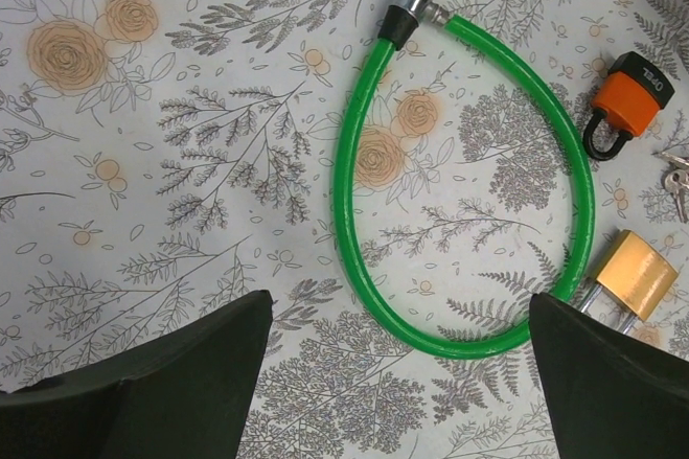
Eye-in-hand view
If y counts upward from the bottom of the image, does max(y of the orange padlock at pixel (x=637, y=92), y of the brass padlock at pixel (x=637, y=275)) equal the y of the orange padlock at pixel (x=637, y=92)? yes
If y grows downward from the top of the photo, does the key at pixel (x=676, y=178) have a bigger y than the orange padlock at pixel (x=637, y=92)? yes
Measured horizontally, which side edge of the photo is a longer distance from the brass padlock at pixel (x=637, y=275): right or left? left
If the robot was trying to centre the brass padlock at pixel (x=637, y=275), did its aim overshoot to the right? no
